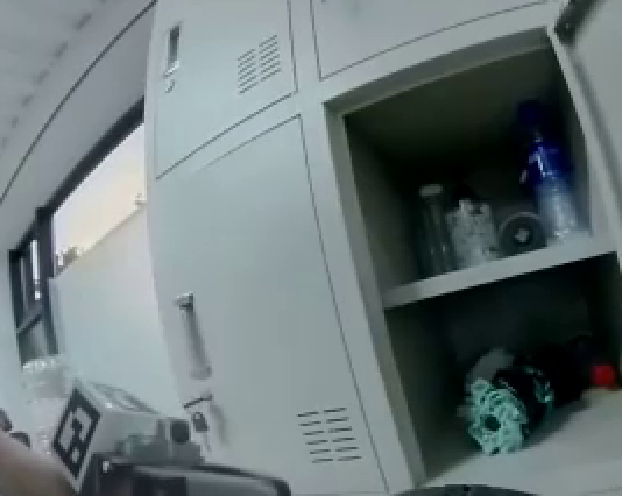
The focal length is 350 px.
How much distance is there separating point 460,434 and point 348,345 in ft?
0.693

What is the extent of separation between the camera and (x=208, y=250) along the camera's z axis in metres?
0.476

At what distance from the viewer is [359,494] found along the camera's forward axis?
0.335 meters

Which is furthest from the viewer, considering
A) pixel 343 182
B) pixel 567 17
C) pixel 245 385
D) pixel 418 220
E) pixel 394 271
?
pixel 418 220

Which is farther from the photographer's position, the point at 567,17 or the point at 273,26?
the point at 273,26

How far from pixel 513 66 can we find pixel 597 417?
448 millimetres

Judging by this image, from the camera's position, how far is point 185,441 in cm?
27.8

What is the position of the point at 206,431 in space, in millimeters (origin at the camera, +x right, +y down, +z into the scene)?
(-151, 228, 455)

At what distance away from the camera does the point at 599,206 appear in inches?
12.31

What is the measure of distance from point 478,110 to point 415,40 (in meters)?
0.177

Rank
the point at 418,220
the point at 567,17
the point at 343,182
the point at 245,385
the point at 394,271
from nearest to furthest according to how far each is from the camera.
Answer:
the point at 567,17 < the point at 343,182 < the point at 245,385 < the point at 394,271 < the point at 418,220

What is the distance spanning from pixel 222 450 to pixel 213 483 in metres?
0.302

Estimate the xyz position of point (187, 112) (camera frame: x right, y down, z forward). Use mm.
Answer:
(-182, -189, 537)

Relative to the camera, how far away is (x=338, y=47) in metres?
0.397

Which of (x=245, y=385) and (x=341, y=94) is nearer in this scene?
(x=341, y=94)

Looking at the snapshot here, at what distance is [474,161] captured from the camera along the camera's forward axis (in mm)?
606

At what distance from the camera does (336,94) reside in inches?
15.30

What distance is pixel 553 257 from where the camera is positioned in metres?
0.286

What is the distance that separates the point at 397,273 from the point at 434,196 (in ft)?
0.574

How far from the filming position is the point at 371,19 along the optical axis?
1.242 ft

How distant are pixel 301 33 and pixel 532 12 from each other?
26.6 cm

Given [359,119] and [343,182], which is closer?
[343,182]

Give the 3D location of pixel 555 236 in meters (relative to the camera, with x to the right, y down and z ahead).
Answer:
(0.328, -0.028, 0.408)
